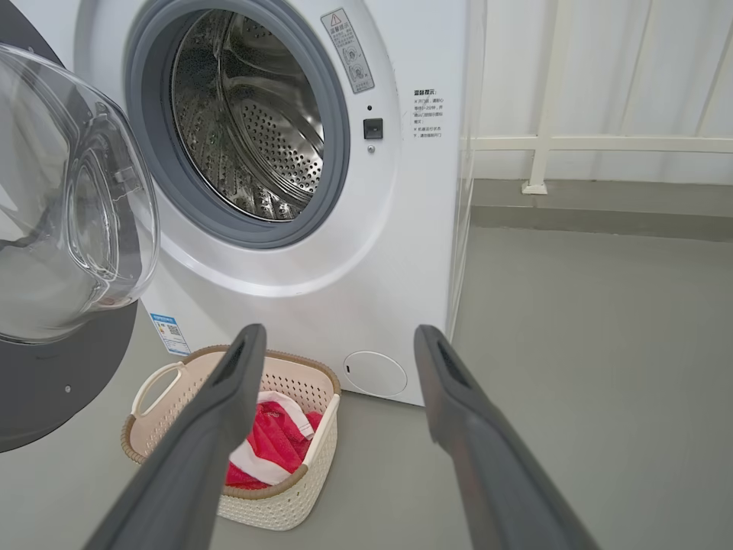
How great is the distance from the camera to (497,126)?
127.4 cm

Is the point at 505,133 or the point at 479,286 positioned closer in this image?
the point at 479,286

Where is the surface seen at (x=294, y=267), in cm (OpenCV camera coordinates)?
(-11.5, -1.1, 58.6)

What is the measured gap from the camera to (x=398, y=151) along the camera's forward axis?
450 millimetres

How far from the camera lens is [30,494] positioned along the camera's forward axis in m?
0.551

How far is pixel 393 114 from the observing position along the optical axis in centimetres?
43.0

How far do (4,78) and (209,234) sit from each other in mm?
328

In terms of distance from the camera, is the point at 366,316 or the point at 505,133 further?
the point at 505,133

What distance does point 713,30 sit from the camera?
105.0 centimetres

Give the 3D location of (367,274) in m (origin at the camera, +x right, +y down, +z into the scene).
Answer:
(0.000, 0.000, 0.534)

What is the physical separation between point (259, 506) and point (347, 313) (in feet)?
0.957

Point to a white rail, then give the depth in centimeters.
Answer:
(604, 143), 121.6 centimeters

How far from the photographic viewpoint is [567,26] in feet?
3.520

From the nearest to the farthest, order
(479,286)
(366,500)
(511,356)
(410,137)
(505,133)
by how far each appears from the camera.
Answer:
(410,137)
(366,500)
(511,356)
(479,286)
(505,133)

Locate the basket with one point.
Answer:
[290,511]

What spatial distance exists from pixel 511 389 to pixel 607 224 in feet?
2.397

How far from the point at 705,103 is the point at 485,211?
642mm

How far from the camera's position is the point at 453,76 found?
1.274 ft

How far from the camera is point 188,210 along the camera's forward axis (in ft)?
1.950
